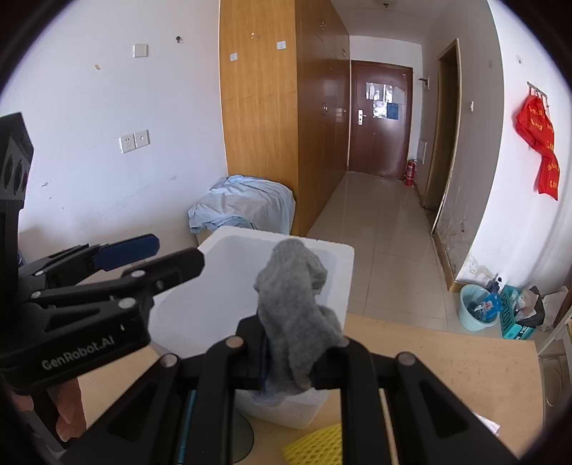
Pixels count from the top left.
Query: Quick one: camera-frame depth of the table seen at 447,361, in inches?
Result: 9.7in
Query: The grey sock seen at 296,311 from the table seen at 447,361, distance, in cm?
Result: 35.4cm
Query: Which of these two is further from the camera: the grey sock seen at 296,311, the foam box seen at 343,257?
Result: The foam box
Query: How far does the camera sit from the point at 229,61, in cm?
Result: 110.8cm
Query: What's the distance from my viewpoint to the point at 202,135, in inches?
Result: 50.4in
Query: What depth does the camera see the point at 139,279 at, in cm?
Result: 8.3cm
